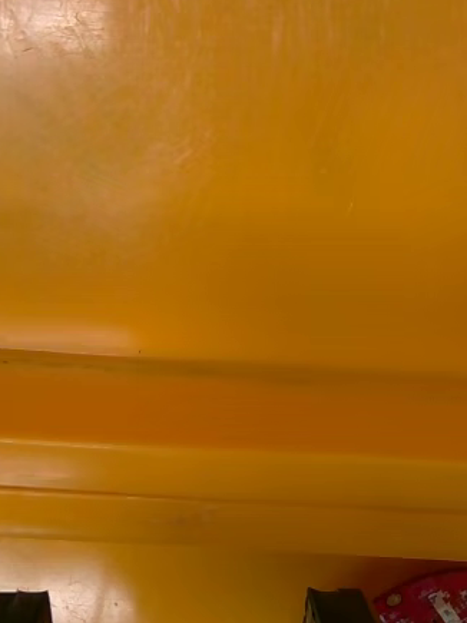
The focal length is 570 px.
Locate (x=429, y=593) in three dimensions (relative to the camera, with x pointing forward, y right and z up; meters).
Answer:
(0.218, 0.076, -0.110)

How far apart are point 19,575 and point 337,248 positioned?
7.17 inches

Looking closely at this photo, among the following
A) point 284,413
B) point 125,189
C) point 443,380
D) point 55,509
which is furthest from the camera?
point 443,380

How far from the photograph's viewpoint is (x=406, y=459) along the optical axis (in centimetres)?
15.3

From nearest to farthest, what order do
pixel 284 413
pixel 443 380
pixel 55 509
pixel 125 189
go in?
pixel 55 509 < pixel 284 413 < pixel 125 189 < pixel 443 380

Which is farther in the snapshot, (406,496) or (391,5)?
(391,5)

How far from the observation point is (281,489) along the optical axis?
0.498ft

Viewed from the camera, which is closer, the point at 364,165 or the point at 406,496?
the point at 406,496

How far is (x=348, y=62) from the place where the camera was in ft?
0.636

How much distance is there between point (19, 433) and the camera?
146 mm

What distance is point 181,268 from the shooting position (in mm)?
202

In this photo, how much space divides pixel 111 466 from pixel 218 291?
3.15 inches

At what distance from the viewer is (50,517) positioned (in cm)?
14.8

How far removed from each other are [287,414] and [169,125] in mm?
104

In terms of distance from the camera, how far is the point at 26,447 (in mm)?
144

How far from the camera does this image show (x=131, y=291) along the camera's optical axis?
0.202 m

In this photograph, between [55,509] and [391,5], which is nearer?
[55,509]

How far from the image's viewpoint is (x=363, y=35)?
19.2cm

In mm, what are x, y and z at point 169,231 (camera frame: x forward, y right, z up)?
(199, -23, 28)

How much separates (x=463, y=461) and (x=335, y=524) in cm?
3.8

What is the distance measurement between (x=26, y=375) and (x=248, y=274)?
0.085 meters

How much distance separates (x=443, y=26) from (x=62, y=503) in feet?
0.626

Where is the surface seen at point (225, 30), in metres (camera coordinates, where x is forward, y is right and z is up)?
(0.188, -0.003, 0.091)
